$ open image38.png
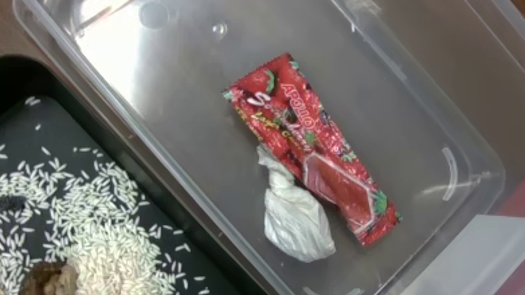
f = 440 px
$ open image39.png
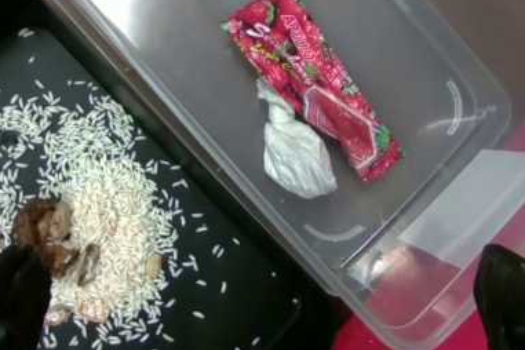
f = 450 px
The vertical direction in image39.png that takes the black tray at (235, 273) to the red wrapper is up.
